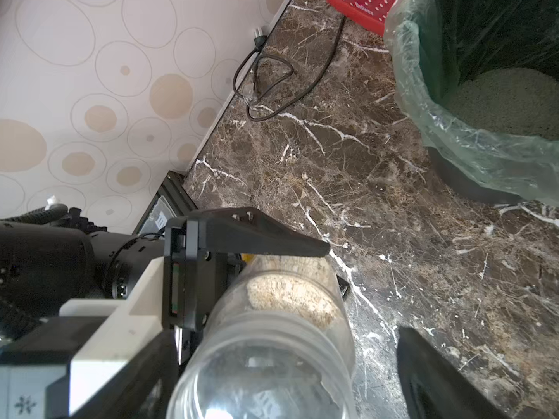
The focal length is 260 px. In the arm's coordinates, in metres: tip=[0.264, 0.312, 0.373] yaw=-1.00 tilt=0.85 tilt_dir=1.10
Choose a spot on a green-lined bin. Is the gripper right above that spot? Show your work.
Green-lined bin: pixel (412, 85)
Where the gripper would land: (288, 343)
Offset right in the image ≈ 0.046 m
Offset up in the image ≈ 0.148 m
Image right, in the arm's axes = (cos(yaw), sin(yaw)) = (cos(-1.00), sin(-1.00)) = (0.540, -0.841)
Image up, in the arm's axes = (-sin(yaw), cos(yaw)) = (0.841, 0.540)
Move = offset right × image right + offset up × image up = 0.046 × (0.540, -0.841) + 0.148 × (0.841, 0.540) = (0.149, 0.041) m
New position = tip + move = (0.264, 0.312) + (0.149, 0.041) = (0.413, 0.353) m
Distance to move = √(0.149² + 0.041²) = 0.155 m
Lined up (within 0.02 m)? 0.155 ≥ 0.02, so no
